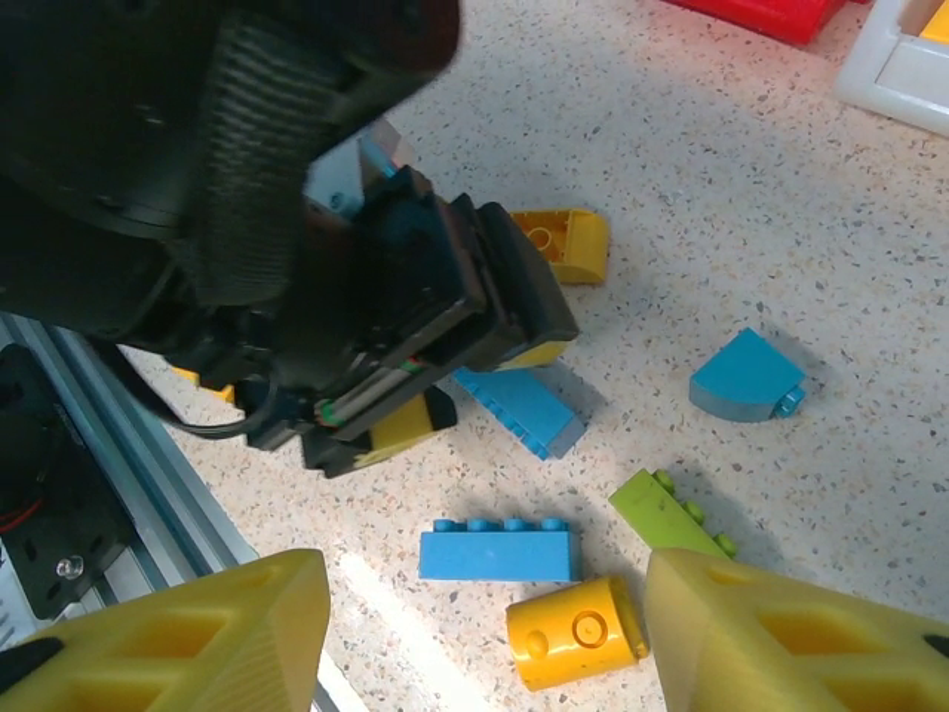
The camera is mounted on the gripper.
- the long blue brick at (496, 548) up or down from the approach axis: Down.
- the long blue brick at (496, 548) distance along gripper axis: 11 cm.
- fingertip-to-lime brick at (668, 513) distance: 15 cm.
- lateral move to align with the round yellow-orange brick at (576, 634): Right: 4 cm.
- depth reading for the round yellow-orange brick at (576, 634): 22 cm.
